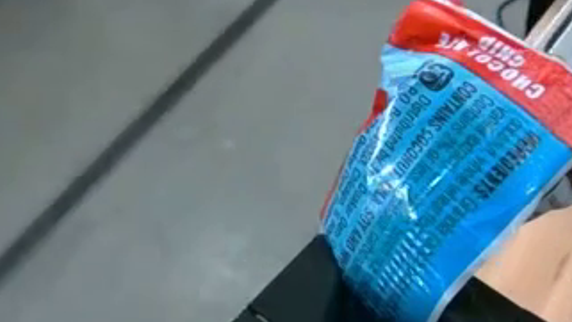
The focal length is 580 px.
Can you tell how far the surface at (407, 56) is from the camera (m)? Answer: It's about 0.084 m away.
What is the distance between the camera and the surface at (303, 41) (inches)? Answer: Depth: 69.1 in.
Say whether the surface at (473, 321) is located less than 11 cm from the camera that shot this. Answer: yes
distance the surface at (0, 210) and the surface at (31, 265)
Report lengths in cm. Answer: They're about 23.8 cm apart.
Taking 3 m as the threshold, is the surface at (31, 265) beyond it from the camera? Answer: no
